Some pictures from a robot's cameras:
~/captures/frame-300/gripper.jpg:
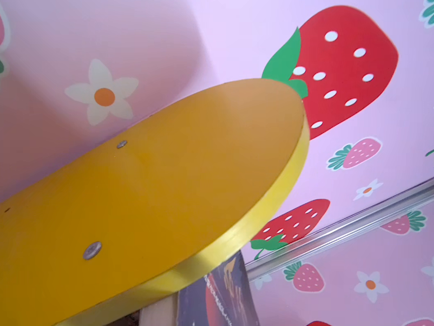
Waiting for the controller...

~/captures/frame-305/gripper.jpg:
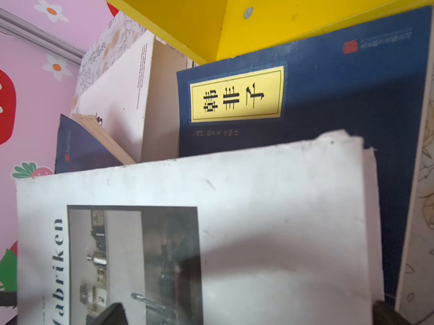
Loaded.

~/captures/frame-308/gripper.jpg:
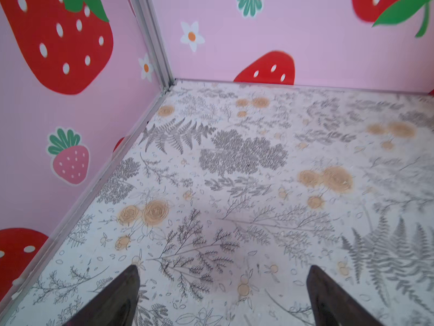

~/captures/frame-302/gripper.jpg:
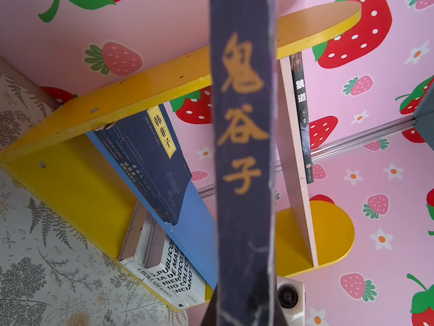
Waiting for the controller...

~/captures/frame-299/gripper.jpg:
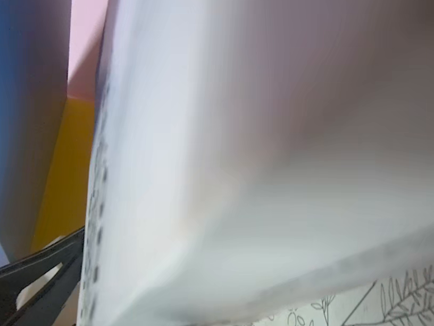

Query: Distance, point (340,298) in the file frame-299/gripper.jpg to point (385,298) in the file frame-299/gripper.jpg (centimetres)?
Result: 2.6
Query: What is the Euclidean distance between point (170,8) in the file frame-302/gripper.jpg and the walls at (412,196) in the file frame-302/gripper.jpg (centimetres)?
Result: 83.3
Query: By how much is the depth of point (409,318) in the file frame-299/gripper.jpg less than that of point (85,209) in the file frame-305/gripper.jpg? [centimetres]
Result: 4.4
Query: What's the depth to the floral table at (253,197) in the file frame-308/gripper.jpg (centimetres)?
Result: 27.0
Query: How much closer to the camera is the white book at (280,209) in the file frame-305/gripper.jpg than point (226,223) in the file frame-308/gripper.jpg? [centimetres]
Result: 16.8
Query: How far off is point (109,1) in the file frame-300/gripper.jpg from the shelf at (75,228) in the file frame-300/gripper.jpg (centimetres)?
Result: 15.8
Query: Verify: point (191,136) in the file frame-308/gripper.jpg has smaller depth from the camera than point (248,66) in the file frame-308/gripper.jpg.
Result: yes
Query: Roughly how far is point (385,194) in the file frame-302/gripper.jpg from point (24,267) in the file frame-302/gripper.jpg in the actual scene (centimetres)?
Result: 89.0
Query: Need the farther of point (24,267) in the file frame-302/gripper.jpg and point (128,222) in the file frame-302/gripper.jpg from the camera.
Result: point (128,222) in the file frame-302/gripper.jpg
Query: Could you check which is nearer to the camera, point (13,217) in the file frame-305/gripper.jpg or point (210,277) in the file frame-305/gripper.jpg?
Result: point (210,277) in the file frame-305/gripper.jpg
